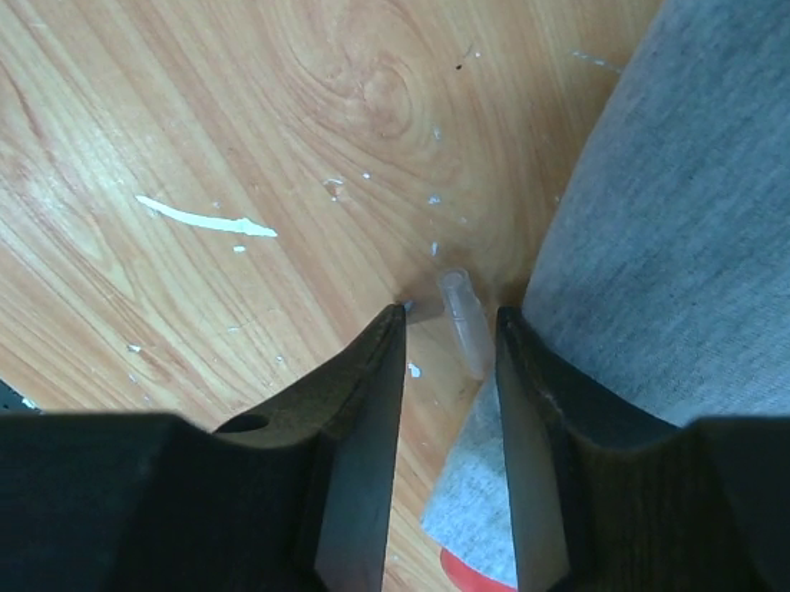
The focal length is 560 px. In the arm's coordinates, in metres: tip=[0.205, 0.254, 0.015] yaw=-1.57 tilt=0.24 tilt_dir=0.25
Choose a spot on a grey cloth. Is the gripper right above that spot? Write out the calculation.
Grey cloth: at (727, 265)
Where the gripper would land: (431, 313)
Offset right in the image ≈ 0.054 m
Offset up in the image ≈ 0.046 m
Image right, in the arm's axes = (cos(yaw), sin(yaw)) = (cos(-1.57), sin(-1.57)) = (0.001, -1.000)
Image up, in the arm's axes = (-sin(yaw), cos(yaw)) = (1.000, 0.001)
Move = offset right · image right + offset up · image up = 0.054 · (0.001, -1.000) + 0.046 · (1.000, 0.001) = (0.046, -0.054) m
Target = tip + move = (0.205, 0.254) + (0.046, -0.054) = (0.251, 0.200) m
Length of the move = √(0.046² + (-0.054)²) = 0.071 m
Lined up (within 0.02 m)? 0.071 ≥ 0.02, so no
